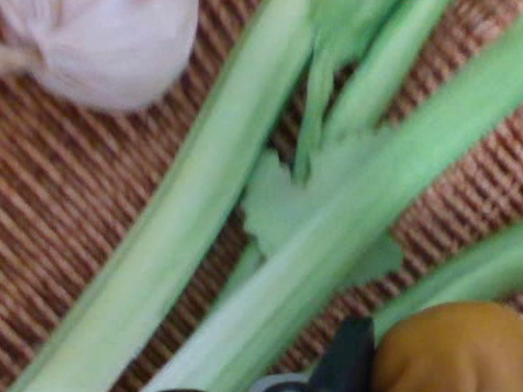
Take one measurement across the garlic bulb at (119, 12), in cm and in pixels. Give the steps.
Physical span: about 4.2 cm
Edges: (2, 12), (196, 12)
Span in the image = 196 - 2 = 194 px
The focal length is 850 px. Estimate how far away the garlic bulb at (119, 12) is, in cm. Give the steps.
Distance from the camera = focal length * physical span / span in the image = 850 * 4.2 / 194 = 18.4 cm
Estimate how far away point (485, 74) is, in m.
0.205
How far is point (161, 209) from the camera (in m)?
0.198
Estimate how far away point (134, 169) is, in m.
0.221
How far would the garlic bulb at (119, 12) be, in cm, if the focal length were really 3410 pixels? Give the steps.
Distance from the camera = focal length * physical span / span in the image = 3410 * 4.2 / 194 = 73.8 cm
